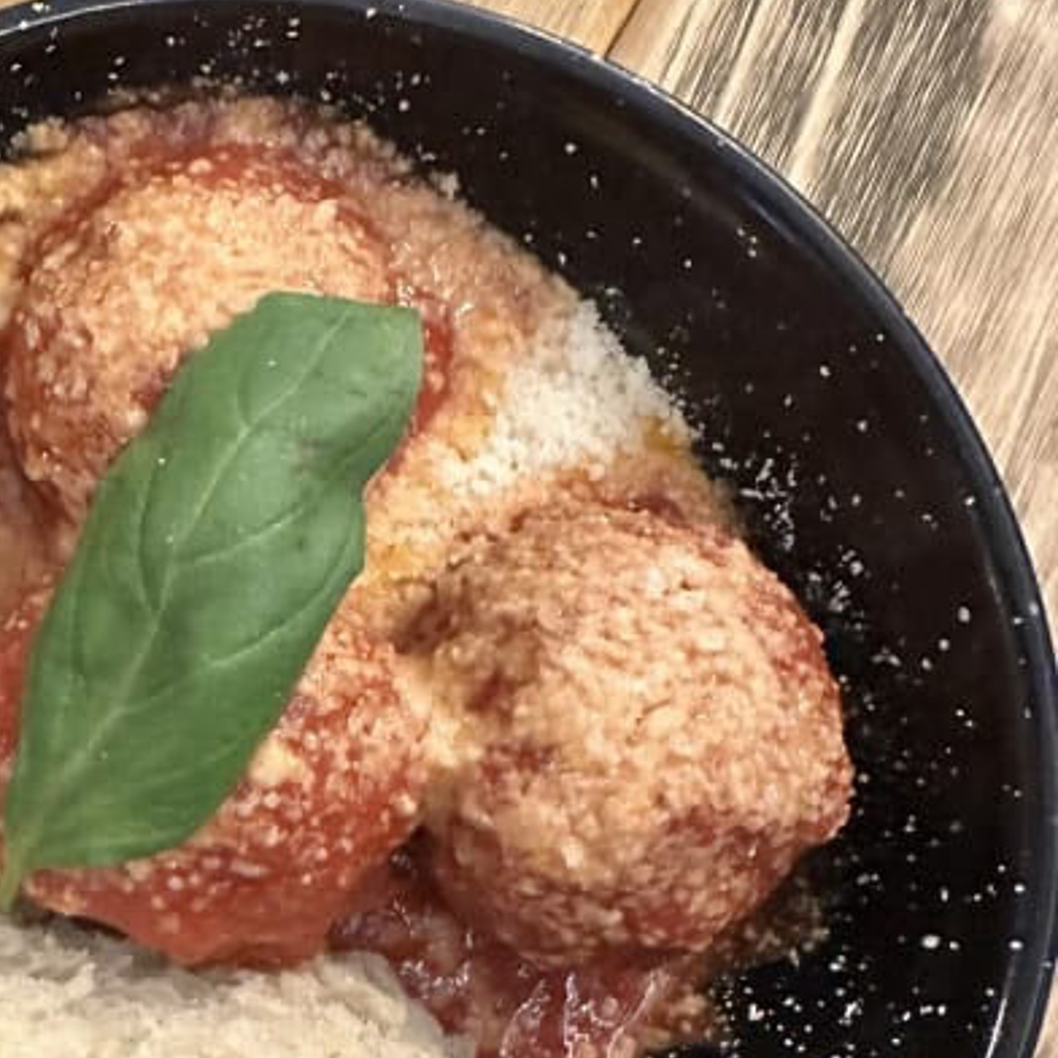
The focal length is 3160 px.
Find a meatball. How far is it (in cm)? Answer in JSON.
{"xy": [624, 732], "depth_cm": 35.5}
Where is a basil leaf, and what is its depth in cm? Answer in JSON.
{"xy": [203, 578], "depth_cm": 33.9}
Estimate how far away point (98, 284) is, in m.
0.36
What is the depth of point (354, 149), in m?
0.40
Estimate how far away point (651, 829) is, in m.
0.36
